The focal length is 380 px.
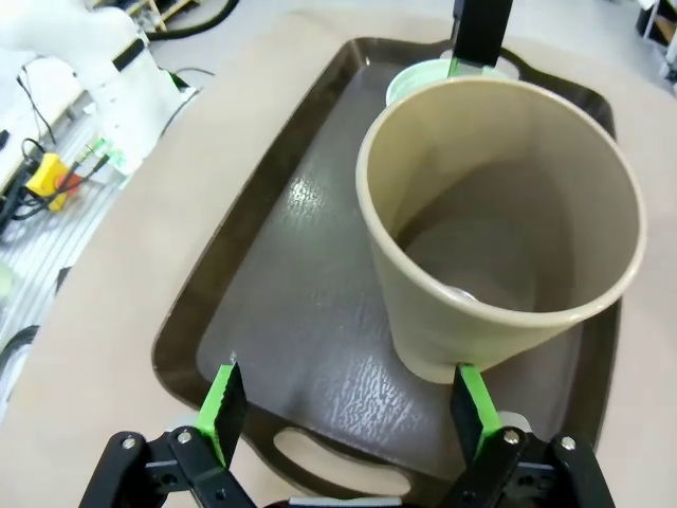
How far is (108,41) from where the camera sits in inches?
14.69

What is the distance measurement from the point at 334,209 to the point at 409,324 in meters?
0.182

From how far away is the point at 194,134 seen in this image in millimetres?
368

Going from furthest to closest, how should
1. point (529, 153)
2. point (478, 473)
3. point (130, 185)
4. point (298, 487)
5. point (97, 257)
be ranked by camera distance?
point (130, 185) → point (97, 257) → point (298, 487) → point (529, 153) → point (478, 473)

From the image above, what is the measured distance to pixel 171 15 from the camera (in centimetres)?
242.3

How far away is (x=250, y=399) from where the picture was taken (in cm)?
23.6

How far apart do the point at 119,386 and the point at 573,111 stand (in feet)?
1.061

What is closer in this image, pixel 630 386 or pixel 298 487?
pixel 298 487

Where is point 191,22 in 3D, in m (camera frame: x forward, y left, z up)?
(2.291, 1.103, 1.790)

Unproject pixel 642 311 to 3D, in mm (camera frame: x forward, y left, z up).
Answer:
(229, -231, -36)

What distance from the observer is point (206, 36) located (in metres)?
2.175

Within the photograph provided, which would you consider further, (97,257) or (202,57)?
(202,57)

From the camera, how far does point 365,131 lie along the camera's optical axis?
0.331 metres

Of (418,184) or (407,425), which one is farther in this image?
(407,425)

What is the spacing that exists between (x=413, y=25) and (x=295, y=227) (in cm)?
33.4

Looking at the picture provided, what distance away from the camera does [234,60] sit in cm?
42.9

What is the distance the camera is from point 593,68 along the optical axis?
1.187 ft

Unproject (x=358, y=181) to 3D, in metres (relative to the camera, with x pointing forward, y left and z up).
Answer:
(0.101, -0.004, 0.022)

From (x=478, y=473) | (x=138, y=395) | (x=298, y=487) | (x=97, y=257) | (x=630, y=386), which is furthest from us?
(x=97, y=257)

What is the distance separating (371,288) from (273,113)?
218mm

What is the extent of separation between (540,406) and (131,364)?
0.959 ft

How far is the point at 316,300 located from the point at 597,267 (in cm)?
18.5

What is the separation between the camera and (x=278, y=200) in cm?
30.6
